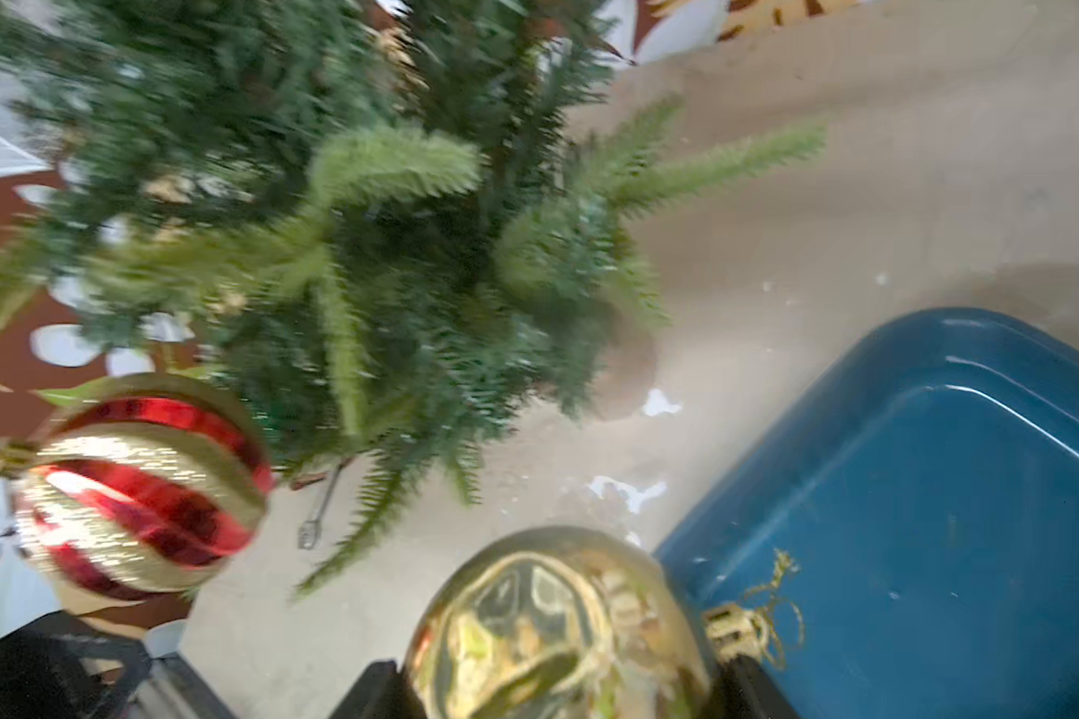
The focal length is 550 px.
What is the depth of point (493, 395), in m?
0.231
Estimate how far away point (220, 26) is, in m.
0.177
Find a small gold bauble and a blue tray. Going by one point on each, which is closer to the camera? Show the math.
Small gold bauble: at (564, 695), depth ≈ 7.6 cm
Blue tray: at (1045, 545), depth ≈ 26.6 cm
Comparison: 7.6 < 26.6
Closer: small gold bauble
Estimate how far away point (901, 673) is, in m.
0.282
